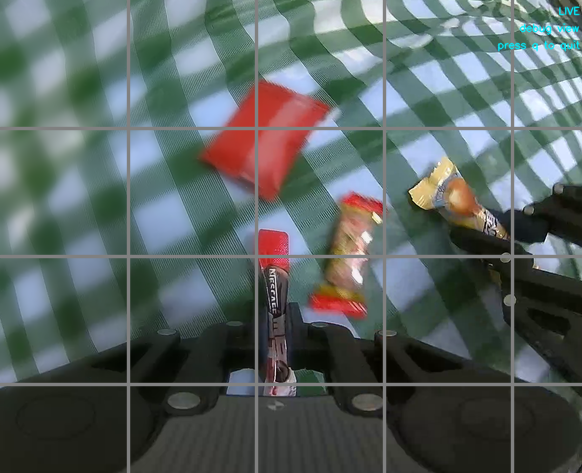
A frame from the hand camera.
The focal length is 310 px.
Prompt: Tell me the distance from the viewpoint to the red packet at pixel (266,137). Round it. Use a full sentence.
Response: The distance between the lens and the red packet at pixel (266,137) is 7 in.

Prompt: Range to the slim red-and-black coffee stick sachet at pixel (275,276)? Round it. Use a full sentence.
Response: The photo places the slim red-and-black coffee stick sachet at pixel (275,276) at a depth of 6 in.

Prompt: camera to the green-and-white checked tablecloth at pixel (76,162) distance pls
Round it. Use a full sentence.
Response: In this image, the depth of the green-and-white checked tablecloth at pixel (76,162) is roughly 7 in.

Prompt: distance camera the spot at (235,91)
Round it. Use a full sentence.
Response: The depth at the spot at (235,91) is 8 in.

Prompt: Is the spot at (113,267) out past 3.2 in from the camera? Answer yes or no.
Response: Yes.

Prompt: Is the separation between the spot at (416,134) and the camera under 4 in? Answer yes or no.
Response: No.

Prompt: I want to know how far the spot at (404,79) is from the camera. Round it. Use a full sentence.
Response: The range from the camera to the spot at (404,79) is 8 in.

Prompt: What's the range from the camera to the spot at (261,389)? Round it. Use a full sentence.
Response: The distance from the camera to the spot at (261,389) comes out to 6 in.

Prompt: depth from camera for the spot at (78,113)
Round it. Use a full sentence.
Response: In camera coordinates, the spot at (78,113) has a depth of 7 in.

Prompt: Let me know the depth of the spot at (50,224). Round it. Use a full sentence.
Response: In this image, the depth of the spot at (50,224) is roughly 7 in.

